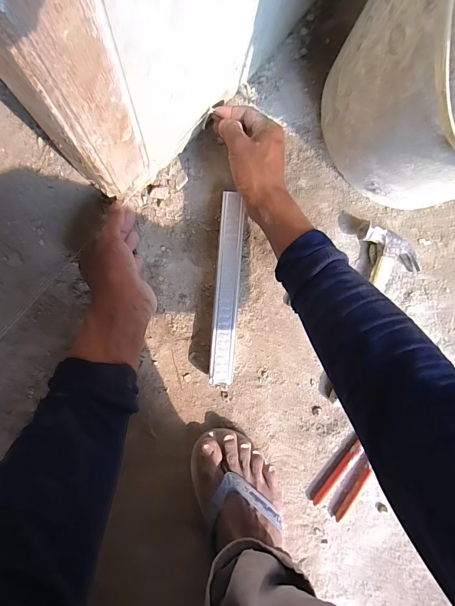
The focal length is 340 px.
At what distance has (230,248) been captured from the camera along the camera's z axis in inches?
17.53

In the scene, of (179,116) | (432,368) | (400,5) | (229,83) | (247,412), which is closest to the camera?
(432,368)

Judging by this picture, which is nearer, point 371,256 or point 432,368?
point 432,368

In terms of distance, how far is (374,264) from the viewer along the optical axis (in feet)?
1.622

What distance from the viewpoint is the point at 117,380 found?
0.286 m

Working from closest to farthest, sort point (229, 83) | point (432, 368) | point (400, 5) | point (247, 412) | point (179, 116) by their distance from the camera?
point (432, 368), point (400, 5), point (179, 116), point (229, 83), point (247, 412)

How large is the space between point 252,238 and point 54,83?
31.6cm

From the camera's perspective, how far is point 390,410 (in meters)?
0.266

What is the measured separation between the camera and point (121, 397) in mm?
287

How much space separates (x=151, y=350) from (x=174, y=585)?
1.086 ft

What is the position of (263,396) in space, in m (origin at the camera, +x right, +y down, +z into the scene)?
(0.052, 0.135, 0.484)

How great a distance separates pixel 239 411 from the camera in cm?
47.9

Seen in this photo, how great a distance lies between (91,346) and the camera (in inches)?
11.57

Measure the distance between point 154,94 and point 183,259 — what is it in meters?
0.212

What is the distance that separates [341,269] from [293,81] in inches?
12.76

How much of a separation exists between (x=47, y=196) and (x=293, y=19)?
0.411 m

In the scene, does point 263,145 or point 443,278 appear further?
point 443,278

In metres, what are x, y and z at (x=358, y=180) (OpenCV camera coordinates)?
(0.182, -0.170, 0.467)

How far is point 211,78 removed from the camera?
37.0 centimetres

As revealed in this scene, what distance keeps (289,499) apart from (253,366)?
200mm

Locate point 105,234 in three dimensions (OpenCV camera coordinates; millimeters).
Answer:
(-126, -70, 347)

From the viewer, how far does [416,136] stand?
347mm

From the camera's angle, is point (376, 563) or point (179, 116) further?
point (376, 563)
